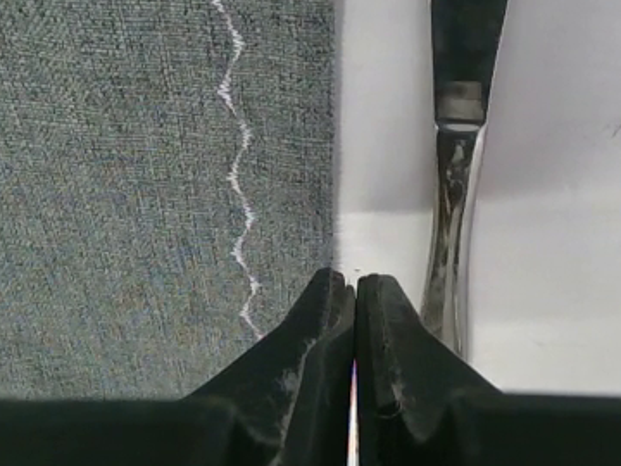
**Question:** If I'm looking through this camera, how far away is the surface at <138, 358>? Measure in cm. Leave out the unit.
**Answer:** 20.2

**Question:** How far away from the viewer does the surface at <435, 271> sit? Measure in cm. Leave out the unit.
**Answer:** 17.7

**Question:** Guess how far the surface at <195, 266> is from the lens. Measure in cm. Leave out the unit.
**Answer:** 17.8

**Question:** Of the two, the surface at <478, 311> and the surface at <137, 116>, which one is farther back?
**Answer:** surface at <478, 311>

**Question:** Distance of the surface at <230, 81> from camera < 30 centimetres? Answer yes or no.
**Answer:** Yes.

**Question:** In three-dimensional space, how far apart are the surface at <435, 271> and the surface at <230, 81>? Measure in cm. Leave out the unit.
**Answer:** 7.3

